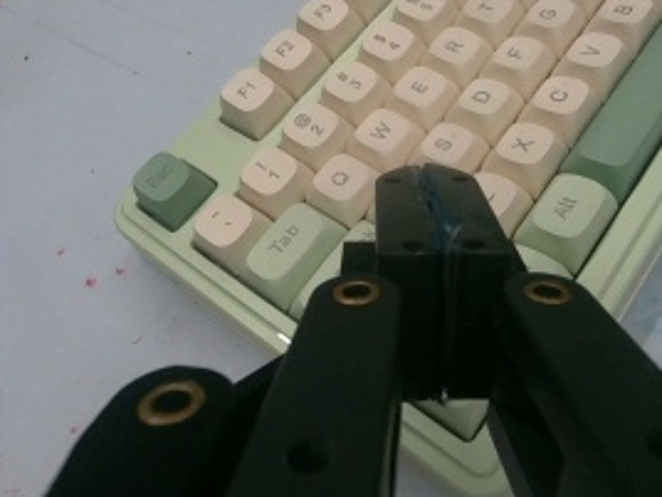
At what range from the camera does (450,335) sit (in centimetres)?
8.7

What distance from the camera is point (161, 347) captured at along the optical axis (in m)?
0.18

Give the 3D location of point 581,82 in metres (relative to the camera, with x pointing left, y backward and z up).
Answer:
(-0.069, -0.140, 0.045)

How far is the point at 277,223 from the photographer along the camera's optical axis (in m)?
0.15

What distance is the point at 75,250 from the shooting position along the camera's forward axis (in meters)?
0.22

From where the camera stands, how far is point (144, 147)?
235 mm

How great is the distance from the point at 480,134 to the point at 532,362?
0.301ft

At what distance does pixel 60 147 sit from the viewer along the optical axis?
0.26 metres

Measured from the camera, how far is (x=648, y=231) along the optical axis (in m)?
0.12

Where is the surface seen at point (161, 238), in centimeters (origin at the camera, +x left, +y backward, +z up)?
(4.9, -16.4, 0.3)

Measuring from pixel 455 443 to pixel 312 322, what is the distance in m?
0.06

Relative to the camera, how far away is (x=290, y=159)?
0.15m

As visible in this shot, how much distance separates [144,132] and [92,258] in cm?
6.2

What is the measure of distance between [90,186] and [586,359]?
218 millimetres

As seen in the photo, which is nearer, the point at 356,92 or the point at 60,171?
the point at 356,92

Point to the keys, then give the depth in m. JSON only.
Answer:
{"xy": [450, 147], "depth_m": 0.144}

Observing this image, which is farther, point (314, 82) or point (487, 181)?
point (314, 82)

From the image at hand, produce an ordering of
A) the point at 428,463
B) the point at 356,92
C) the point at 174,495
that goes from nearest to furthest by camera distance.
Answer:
the point at 174,495, the point at 428,463, the point at 356,92
